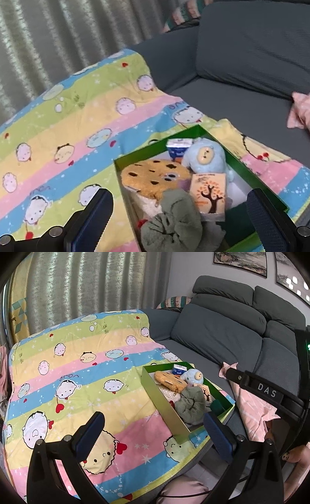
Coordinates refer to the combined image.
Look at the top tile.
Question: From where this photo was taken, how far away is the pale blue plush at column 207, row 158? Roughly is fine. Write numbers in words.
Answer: thirty centimetres

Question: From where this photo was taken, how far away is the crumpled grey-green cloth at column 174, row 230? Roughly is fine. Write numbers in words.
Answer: twenty-three centimetres

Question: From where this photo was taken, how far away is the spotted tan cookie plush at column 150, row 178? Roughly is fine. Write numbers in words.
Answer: thirty-one centimetres

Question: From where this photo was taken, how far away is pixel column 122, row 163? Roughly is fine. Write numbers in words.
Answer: forty-one centimetres

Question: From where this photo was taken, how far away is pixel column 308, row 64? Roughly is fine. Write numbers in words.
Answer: forty-four centimetres

